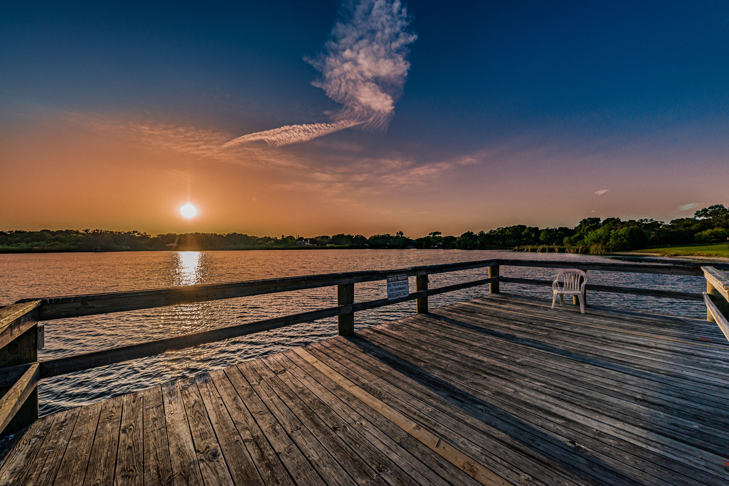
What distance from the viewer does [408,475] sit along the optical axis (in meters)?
1.90

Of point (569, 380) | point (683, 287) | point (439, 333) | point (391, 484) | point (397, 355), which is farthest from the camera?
point (683, 287)

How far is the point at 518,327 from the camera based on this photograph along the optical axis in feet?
16.8

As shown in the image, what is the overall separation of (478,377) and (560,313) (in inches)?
153

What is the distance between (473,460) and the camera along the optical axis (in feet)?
6.62

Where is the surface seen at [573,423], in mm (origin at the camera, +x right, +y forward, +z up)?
(1800, 2424, -1557)

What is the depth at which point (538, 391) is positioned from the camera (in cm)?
297

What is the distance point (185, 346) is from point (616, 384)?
468 centimetres

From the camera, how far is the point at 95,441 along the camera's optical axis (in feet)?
7.47

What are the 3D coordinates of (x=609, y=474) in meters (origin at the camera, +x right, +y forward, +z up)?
(1.65, 1.90, -1.56)

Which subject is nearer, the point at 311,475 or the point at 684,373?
the point at 311,475

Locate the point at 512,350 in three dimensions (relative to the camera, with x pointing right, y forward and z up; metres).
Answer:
(2.15, 4.09, -1.56)

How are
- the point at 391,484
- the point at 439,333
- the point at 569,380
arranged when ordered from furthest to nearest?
the point at 439,333 → the point at 569,380 → the point at 391,484

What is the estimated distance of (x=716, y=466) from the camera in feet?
6.34

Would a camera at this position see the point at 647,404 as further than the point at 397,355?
No

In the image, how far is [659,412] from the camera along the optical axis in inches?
101

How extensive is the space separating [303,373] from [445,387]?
1677 mm

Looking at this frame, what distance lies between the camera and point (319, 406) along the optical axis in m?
2.74

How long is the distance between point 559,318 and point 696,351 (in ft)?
6.17

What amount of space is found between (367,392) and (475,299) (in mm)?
5140

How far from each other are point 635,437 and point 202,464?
11.0 ft

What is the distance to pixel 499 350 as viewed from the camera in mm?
4105

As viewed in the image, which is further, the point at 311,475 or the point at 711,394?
the point at 711,394
